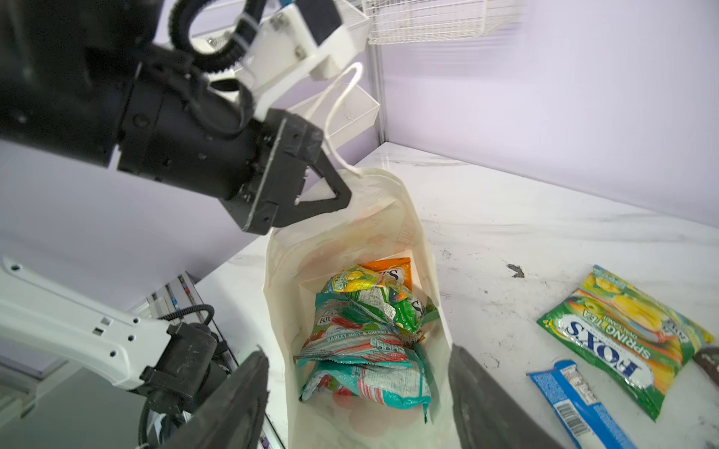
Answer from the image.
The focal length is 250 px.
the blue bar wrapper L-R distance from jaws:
Right by 0.27 meters.
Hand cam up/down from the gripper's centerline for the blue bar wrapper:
Down.
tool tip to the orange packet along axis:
0.28 meters.
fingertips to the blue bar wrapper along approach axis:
0.10 meters.
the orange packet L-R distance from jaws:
Right by 0.07 meters.
